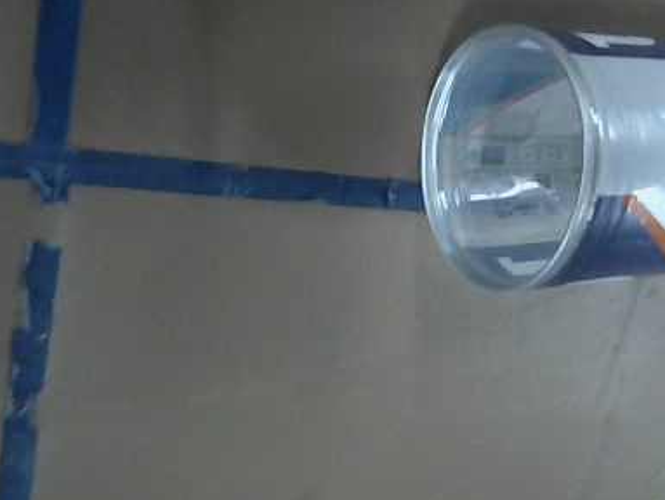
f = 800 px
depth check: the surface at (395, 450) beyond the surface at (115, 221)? yes
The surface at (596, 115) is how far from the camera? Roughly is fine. 0.20 metres
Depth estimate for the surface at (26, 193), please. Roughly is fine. 0.21 metres
